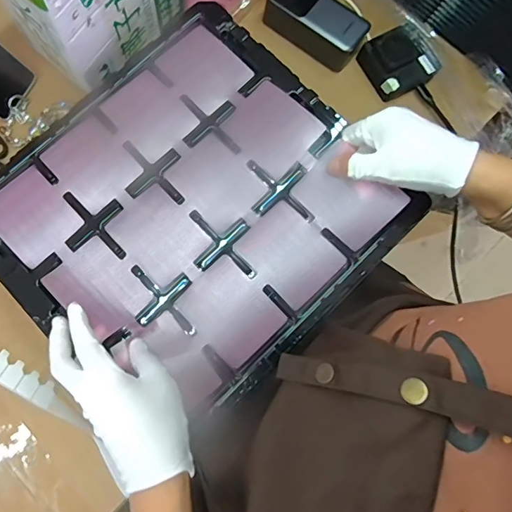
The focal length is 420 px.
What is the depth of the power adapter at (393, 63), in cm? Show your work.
Edges: (369, 82), (427, 44)
Physical span ~ 9.0 cm
Span in pixels = sqrt((427 - 369)**2 + (82 - 44)**2) = 69 px
Depth = focal length * physical span / span in pixels = 420 * 9.0 / 69 = 54.8 cm
